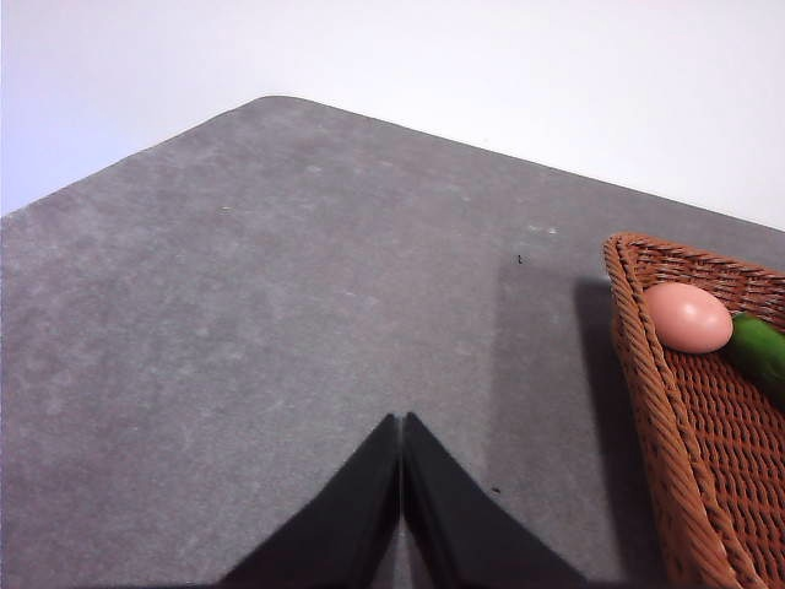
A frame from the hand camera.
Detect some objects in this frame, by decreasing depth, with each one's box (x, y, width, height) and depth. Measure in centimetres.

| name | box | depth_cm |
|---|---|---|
| green cucumber | [725, 313, 60, 98] | 35.9 |
| brown wicker basket | [605, 233, 180, 356] | 30.5 |

